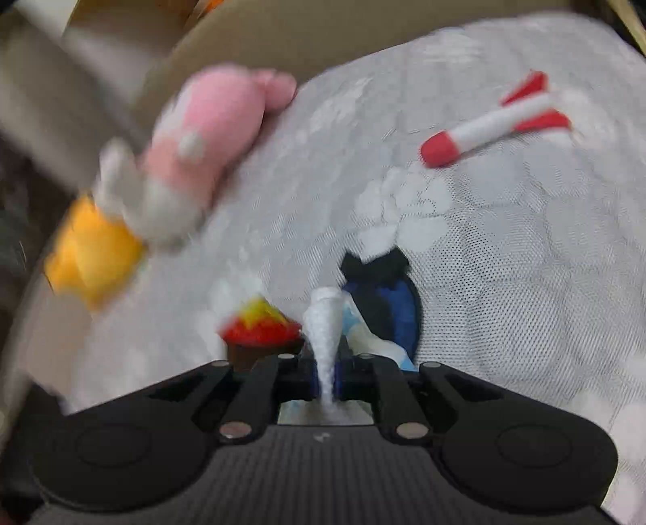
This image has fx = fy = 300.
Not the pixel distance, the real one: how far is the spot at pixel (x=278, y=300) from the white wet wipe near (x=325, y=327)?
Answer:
roughly 188 millimetres
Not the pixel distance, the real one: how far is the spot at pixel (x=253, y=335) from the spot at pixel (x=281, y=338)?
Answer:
roughly 21 millimetres
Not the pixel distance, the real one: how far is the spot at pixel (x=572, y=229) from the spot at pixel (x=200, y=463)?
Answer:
roughly 263 millimetres
